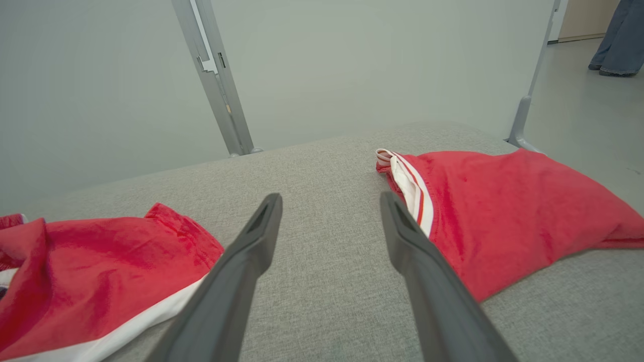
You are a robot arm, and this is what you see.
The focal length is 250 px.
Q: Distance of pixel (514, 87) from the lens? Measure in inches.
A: 32.2
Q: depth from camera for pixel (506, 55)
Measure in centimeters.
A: 74.8
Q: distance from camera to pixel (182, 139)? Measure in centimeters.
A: 68.7
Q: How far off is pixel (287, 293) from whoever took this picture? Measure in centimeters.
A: 19.3
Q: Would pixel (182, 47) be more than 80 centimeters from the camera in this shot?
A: No.
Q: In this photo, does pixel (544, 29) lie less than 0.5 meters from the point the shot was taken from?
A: No.
